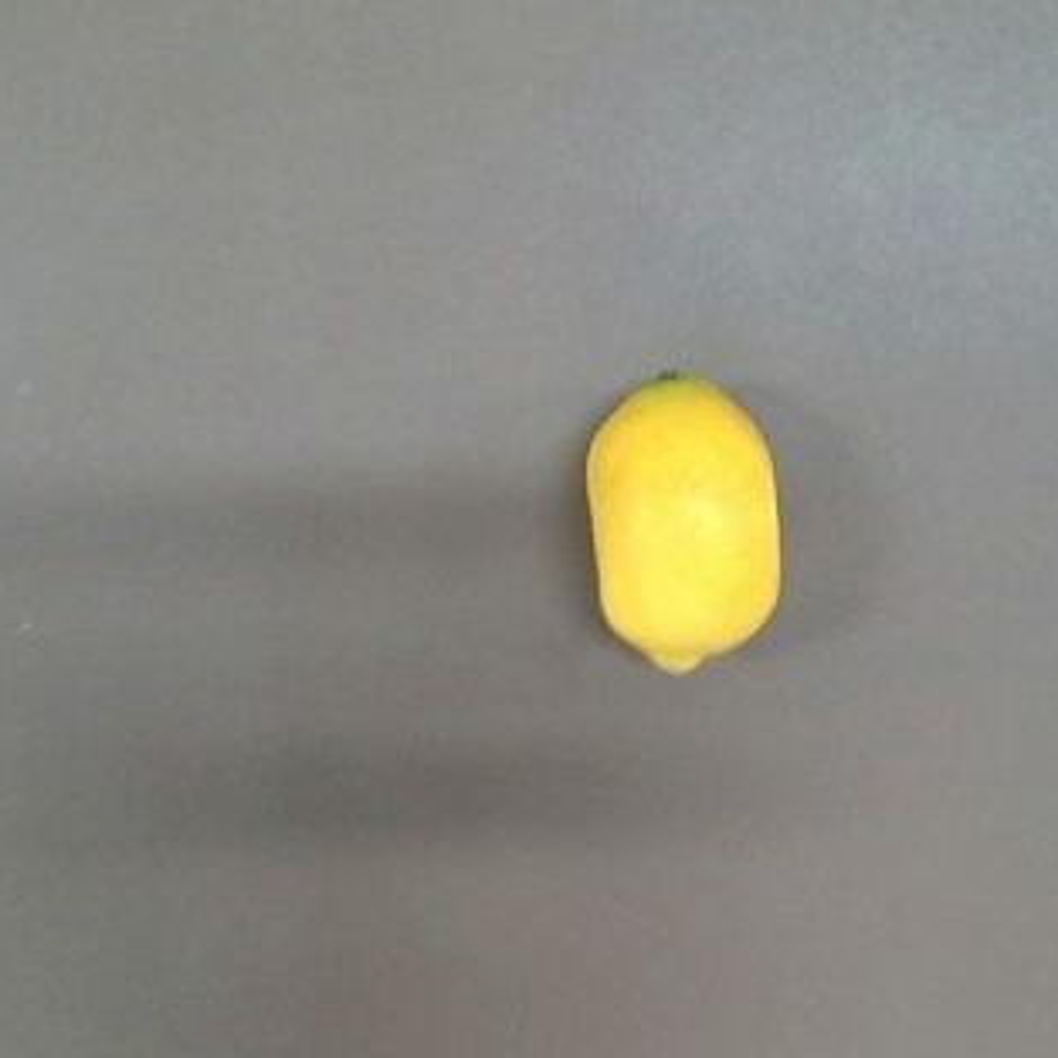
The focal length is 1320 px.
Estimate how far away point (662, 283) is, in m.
0.425
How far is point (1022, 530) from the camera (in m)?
0.442
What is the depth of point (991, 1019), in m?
0.492
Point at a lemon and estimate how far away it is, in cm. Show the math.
Position in the image: (683, 476)
Edge pixels: (668, 377), (701, 663)
Size in the image = √((701 - 668)² + (663 - 377)²) = 288 px
Real size ≈ 8.9 cm
Depth = focal length × real size / size in the image = 1320 × 8.9 / 288 = 40.8 cm
